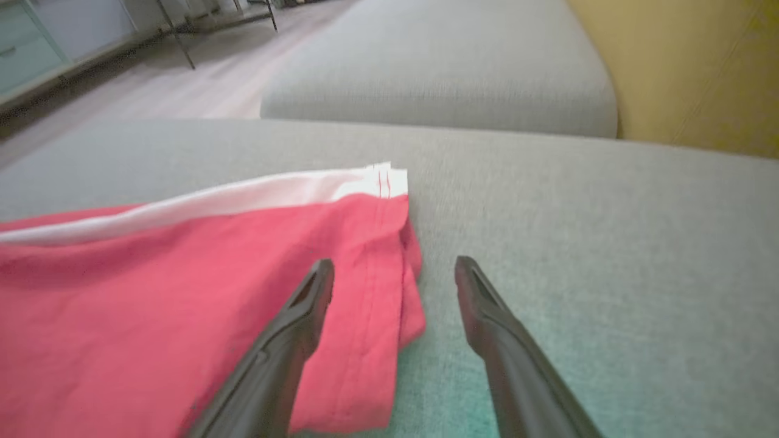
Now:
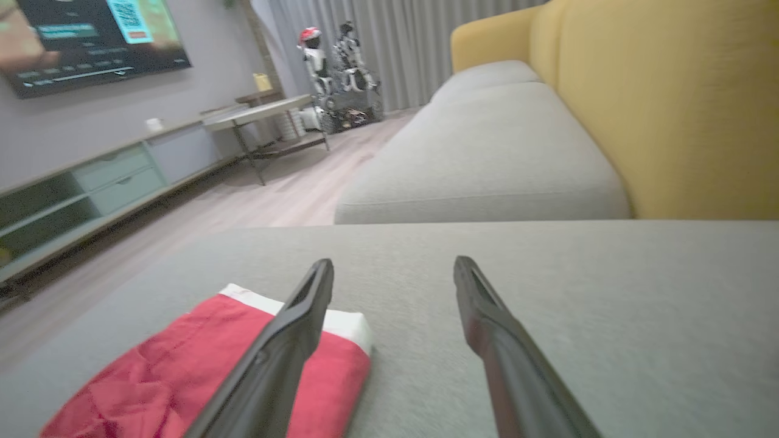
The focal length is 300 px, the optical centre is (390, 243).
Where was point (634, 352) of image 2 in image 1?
[636, 341]
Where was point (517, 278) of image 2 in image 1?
[479, 212]
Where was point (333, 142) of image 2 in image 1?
[282, 19]
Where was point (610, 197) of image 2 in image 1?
[601, 112]
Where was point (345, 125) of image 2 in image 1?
[299, 0]
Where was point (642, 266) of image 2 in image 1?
[651, 207]
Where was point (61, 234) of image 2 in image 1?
out of view
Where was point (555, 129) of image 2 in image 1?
[549, 18]
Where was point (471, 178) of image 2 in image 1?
[439, 69]
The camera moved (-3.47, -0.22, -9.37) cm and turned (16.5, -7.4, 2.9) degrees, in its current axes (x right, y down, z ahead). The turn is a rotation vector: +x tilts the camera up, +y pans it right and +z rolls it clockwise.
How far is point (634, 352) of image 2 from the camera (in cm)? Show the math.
Same point in image 1: (636, 341)
Lens distortion: small
Corrected for the turn = (636, 341) rotated by (-16.5, 7.4, -2.9) degrees = (768, 455)
Parallax in x = 768 − 634 = 134 px
Pixels from centre = 768 − 390 = 378 px
Depth = (focal length × move right − pixels from centre × move ahead) ÷ parallax = (300 × (-3.47) − 378 × (-9.37)) ÷ 134 = (-1041 − (-3541.86)) ÷ 134 = 2500.86 ÷ 134 = 18.7 cm
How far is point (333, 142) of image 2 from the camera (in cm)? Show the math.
Same point in image 1: (282, 19)
Lens distortion: small
Corrected for the turn = (282, 19) rotated by (-16.5, 7.4, -2.9) degrees = (329, 141)
Parallax in x = 329 − 333 = -4 px, too small to triangulate
Depth by eye ≈ 288.1 cm
